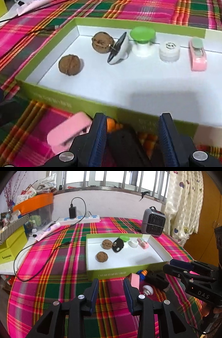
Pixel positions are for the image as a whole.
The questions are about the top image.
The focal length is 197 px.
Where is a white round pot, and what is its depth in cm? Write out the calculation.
Location: (169, 51)
Edges: (169, 41), (169, 62)
Size in the image = 62 - 41 = 21 px
Actual size: about 2.7 cm
Distance = focal length * actual size / size in the image = 197 * 2.7 / 21 = 25.3 cm
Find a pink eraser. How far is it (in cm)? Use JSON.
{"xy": [68, 131], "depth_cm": 16.7}
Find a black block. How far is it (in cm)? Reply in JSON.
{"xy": [135, 162], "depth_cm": 14.3}
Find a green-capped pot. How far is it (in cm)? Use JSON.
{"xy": [142, 40], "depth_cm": 24.7}
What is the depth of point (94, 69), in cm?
25.6
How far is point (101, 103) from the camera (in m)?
0.169
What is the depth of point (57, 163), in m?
0.072
